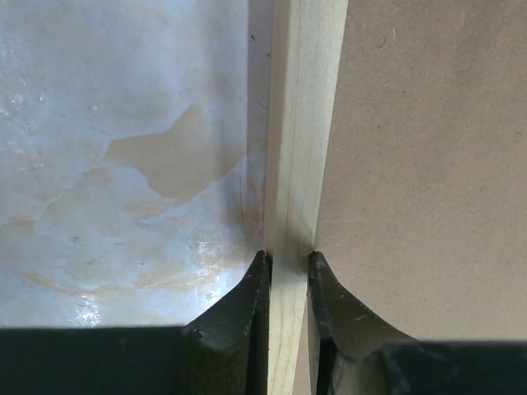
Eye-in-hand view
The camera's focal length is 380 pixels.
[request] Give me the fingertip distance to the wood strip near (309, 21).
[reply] About 0.085 meters
